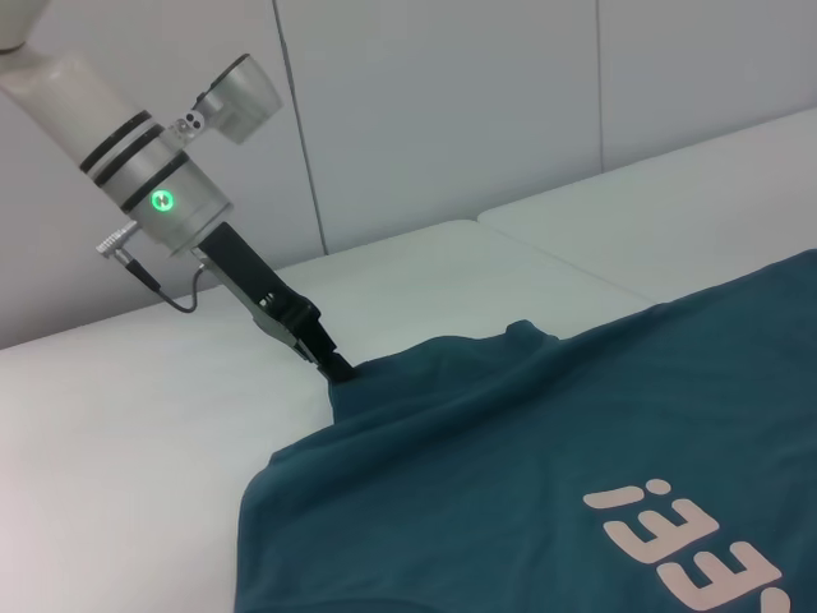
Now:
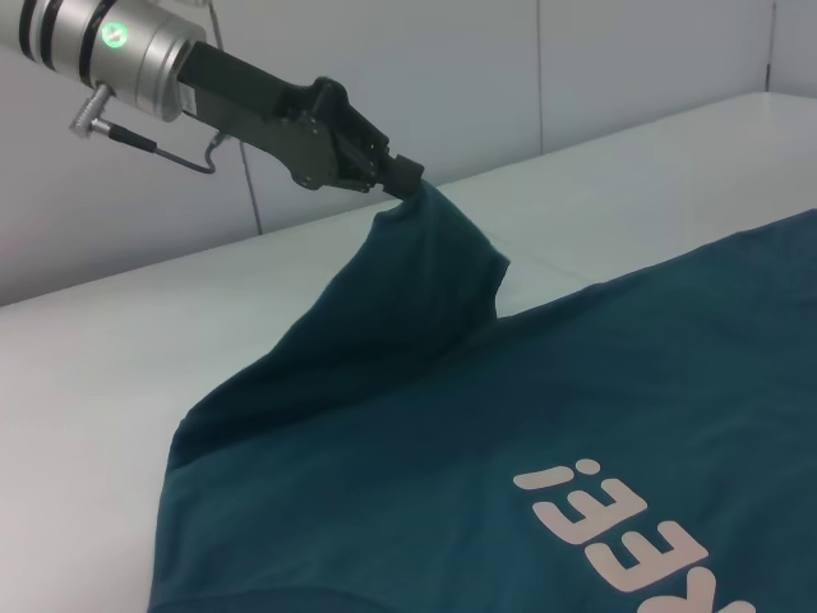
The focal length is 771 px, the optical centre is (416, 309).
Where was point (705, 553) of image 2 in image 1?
[778, 574]
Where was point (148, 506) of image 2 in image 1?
[230, 518]
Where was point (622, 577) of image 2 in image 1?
[695, 597]
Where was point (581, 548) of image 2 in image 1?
[653, 567]
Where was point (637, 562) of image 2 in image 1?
[710, 582]
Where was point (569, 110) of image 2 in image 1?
[630, 128]
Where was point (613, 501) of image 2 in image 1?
[684, 521]
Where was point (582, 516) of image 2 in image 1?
[654, 536]
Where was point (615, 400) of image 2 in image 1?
[684, 420]
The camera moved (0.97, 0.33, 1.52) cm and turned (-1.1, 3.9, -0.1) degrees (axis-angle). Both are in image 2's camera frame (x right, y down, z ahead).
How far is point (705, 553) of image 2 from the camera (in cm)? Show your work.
Same point in image 1: (778, 574)
Lens distortion: small
Without the rotation = (778, 574) rotated by (1.1, -3.9, 0.1) degrees = (713, 551)
Shift in x = 713 - 705 = 8 px, too small to triangulate
Depth ~ 37.5 cm
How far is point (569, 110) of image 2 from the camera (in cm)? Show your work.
Same point in image 1: (630, 128)
Lens distortion: small
Without the rotation = (630, 128) rotated by (1.1, -3.9, 0.1) degrees = (576, 116)
Shift in x = 576 - 569 = 7 px, too small to triangulate
Depth ~ 99.1 cm
